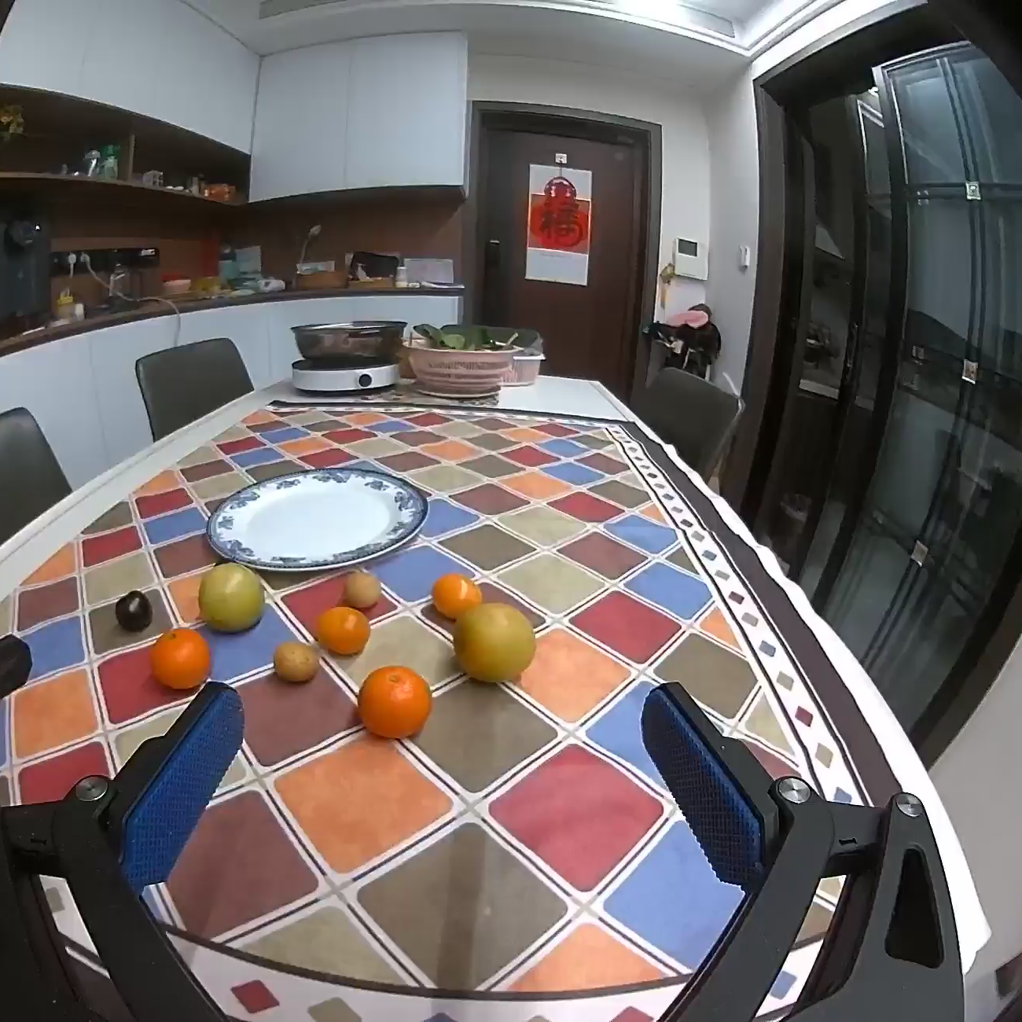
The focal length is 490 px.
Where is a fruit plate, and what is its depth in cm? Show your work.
Pixel: (311, 520)
Edges: (207, 533), (427, 505)
Apparent size = √((427 - 207)² + (533 - 505)²) = 222 px
True size ≈ 21.5 cm
Distance = focal length · true size / apparent size = 490 · 21.5 / 222 = 47.5 cm
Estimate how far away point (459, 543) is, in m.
0.442
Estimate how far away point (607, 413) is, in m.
0.948
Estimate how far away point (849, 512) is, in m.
1.111
